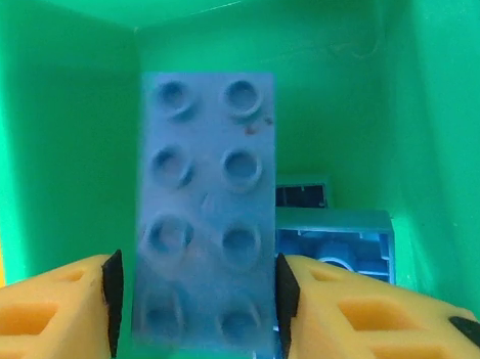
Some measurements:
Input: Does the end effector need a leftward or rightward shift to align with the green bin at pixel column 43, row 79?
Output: left
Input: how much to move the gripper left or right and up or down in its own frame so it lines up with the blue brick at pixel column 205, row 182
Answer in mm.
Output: 2 mm right, 22 mm up
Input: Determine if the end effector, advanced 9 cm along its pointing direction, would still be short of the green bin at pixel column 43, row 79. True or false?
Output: false
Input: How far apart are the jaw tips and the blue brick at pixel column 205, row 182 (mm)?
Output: 23 mm
